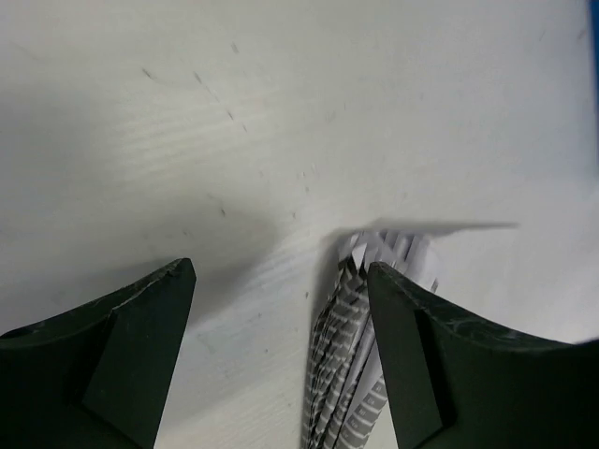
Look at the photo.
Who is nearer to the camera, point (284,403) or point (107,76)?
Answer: point (107,76)
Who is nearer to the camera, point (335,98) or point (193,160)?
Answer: point (193,160)
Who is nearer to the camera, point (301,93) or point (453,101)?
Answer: point (301,93)
